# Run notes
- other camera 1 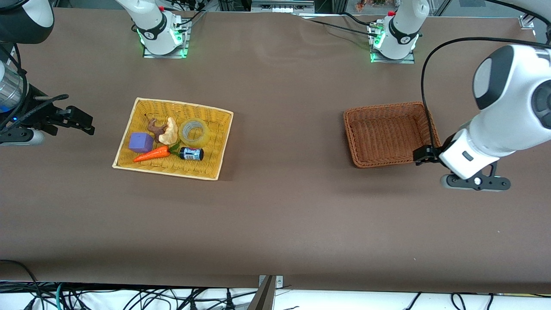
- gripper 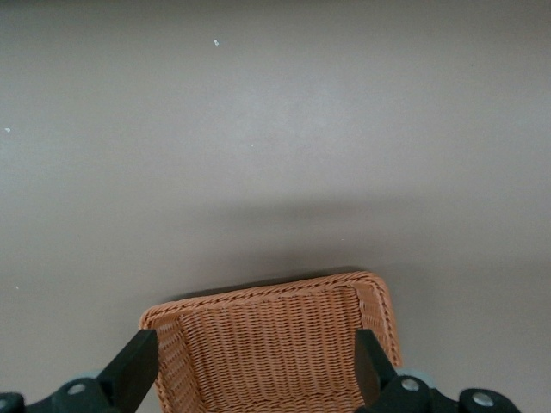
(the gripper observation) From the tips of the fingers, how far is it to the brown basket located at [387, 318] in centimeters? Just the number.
32.5

